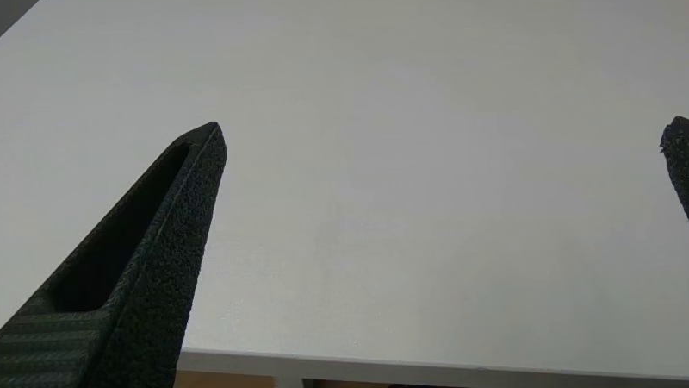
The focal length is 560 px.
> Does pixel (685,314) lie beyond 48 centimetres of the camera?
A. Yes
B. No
B
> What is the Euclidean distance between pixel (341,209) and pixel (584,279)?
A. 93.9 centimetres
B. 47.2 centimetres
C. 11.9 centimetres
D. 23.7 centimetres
C
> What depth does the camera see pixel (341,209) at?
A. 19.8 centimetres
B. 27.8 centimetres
B
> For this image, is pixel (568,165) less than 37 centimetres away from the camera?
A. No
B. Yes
B
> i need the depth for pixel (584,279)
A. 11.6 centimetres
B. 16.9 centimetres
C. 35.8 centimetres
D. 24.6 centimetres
D
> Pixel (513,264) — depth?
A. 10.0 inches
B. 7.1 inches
A
